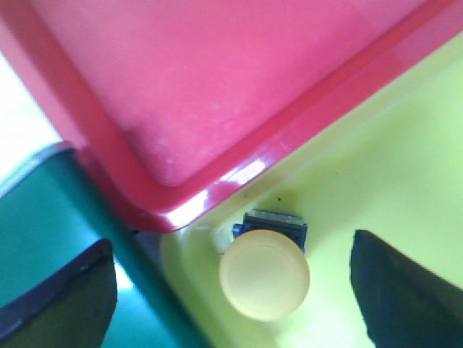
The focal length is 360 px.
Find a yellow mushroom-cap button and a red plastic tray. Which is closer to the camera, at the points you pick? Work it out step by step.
Yellow mushroom-cap button: at (264, 267), depth ~ 15.3 cm
Red plastic tray: at (179, 98), depth ~ 23.0 cm
Compare the depths: 15.3 < 23.0
Closer to the camera: yellow mushroom-cap button
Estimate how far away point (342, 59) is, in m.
0.211
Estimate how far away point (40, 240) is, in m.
0.175
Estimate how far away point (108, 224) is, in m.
0.174
